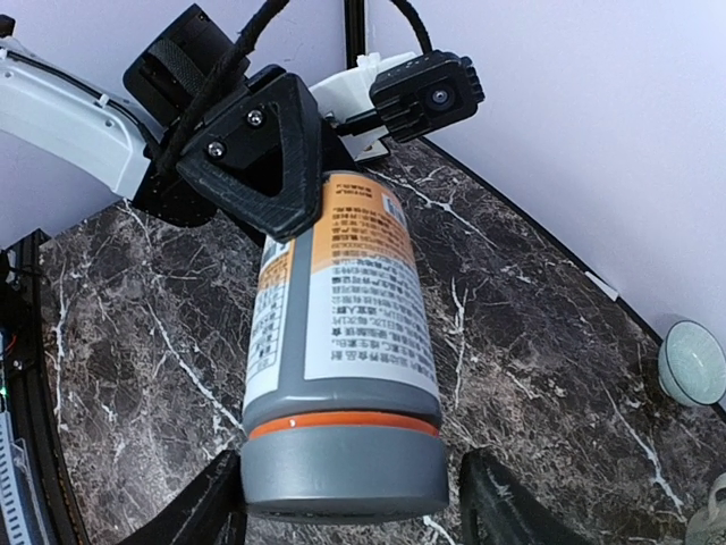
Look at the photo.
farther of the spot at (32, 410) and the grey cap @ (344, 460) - The spot at (32, 410).
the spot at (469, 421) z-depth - 37 centimeters.
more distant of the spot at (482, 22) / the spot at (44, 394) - The spot at (482, 22).
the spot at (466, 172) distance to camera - 63 centimeters.
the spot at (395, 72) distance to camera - 18 centimeters.
